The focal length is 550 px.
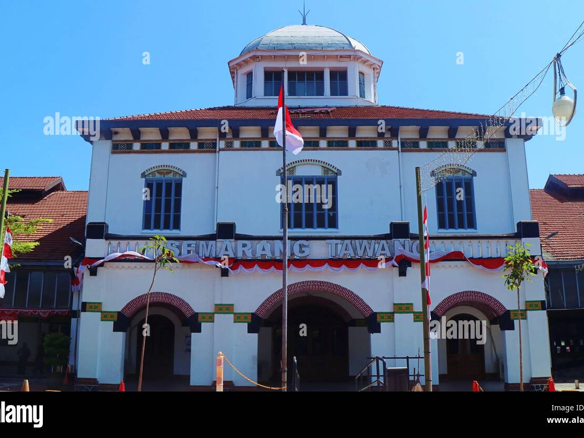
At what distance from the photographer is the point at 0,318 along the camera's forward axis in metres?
22.3

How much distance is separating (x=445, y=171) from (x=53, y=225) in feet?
56.3

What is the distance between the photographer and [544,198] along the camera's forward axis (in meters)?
27.2

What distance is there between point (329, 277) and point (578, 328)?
39.7ft

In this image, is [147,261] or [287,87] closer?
[147,261]

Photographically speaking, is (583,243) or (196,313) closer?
(196,313)

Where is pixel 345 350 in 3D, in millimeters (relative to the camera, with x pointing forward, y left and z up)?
(22349, -2170, -5345)

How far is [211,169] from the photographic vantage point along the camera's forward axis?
2080cm

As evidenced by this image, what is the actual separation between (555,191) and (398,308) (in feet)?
47.7

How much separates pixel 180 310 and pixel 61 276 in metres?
6.21

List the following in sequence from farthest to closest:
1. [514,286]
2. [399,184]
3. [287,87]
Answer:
1. [287,87]
2. [399,184]
3. [514,286]

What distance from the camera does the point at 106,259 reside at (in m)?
19.1

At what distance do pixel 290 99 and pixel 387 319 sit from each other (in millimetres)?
12104

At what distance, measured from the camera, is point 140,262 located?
19604mm

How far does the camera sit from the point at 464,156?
20.5 meters

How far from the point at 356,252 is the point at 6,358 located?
15654mm

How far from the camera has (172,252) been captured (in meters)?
19.3

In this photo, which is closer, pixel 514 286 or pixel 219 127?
pixel 514 286

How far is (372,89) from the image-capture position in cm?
2773

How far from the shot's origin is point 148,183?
68.4 ft

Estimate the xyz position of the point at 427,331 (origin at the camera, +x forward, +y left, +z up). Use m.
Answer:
(13.69, -3.40, -2.81)

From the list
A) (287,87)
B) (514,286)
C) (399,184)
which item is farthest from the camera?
(287,87)

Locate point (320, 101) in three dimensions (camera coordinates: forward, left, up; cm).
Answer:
(2620, -137, 561)
